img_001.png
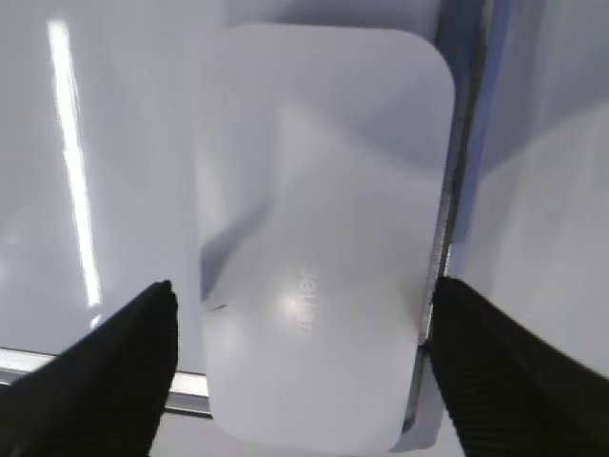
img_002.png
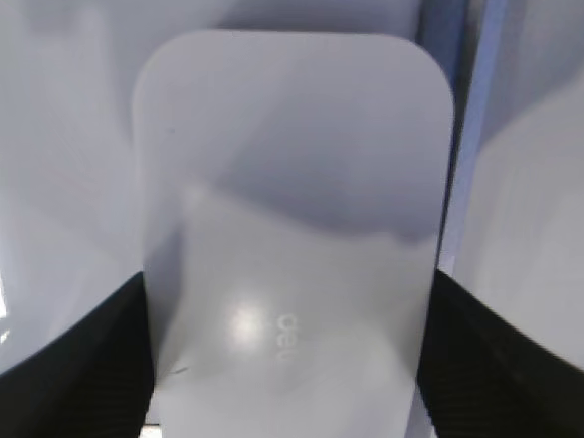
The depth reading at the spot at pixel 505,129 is 13 centimeters.
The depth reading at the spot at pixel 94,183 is 13 centimeters.
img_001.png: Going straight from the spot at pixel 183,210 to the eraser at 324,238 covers 6 centimeters.
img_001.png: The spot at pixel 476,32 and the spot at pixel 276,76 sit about 6 centimeters from each other.
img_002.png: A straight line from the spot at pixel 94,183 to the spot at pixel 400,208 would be 8 centimeters long.
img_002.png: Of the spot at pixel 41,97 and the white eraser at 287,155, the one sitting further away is the spot at pixel 41,97.
